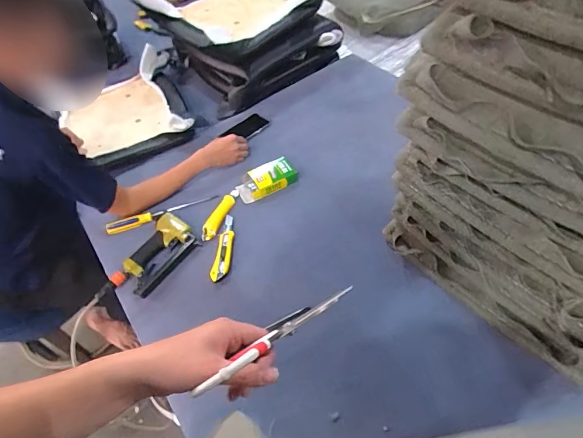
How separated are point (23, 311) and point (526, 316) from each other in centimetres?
131.5

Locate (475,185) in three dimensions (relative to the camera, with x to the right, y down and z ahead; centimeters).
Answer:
(27.0, -4.9, 58.1)

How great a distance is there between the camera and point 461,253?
2.434ft

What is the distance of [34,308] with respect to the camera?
1.150 m

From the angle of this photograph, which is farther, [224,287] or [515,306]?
[224,287]

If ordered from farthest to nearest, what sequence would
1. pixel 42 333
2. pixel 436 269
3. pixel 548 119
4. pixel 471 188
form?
pixel 42 333 > pixel 436 269 > pixel 471 188 > pixel 548 119

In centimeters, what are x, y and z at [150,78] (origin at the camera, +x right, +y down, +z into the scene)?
(-53.2, -52.8, 143.3)

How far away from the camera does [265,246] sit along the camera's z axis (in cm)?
92.4

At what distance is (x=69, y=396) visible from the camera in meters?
0.382

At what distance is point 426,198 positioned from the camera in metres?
0.720

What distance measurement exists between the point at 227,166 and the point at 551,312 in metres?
0.824

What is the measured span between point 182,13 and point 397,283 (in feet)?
4.115

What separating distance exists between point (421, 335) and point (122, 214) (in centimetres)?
82.2

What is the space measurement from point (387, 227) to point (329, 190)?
0.228m

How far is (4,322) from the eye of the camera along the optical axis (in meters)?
1.139

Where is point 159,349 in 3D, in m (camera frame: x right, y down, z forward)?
(-0.140, 0.138, 0.403)

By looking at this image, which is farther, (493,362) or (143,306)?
(143,306)

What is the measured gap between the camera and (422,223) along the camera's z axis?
0.788m

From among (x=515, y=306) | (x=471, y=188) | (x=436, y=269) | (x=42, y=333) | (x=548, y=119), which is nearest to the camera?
(x=548, y=119)

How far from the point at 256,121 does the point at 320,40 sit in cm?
36.8

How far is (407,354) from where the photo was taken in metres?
0.745

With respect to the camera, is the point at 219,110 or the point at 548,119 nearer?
the point at 548,119

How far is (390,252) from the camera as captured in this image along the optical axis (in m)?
0.862
